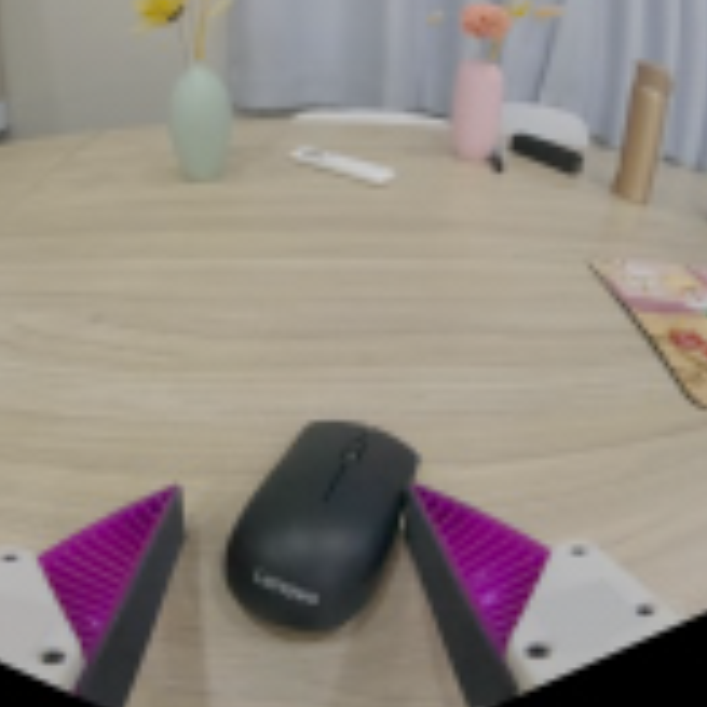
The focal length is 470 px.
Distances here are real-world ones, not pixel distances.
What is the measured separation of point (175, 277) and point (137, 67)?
3.292 feet

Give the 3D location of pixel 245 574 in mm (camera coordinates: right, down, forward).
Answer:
(-35, 76, 146)

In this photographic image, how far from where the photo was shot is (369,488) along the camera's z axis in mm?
174

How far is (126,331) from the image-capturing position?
284mm

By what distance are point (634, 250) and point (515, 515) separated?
39.1 cm

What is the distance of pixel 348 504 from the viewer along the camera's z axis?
0.163 meters

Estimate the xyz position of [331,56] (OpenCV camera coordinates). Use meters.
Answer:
(-0.035, -0.730, 1.003)

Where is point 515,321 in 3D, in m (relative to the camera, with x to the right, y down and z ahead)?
(0.118, -0.022, 0.329)

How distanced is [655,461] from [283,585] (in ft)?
0.734

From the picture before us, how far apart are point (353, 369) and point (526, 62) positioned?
3.910 ft

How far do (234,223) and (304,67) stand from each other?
2.777 feet

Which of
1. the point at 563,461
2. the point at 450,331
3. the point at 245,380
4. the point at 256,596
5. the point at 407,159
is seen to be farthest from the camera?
the point at 407,159

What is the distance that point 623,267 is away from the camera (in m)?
0.413

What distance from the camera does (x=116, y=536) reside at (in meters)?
0.117

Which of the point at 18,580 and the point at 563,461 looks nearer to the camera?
the point at 18,580

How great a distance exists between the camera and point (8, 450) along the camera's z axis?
19.8 centimetres

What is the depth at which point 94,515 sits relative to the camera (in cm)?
18.3

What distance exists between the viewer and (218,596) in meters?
0.166

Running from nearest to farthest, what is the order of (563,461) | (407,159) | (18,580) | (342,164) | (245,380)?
(18,580)
(563,461)
(245,380)
(342,164)
(407,159)

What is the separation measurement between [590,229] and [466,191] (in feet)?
0.512

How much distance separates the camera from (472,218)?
463 mm

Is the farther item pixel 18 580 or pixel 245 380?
pixel 245 380

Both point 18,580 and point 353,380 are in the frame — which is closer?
point 18,580
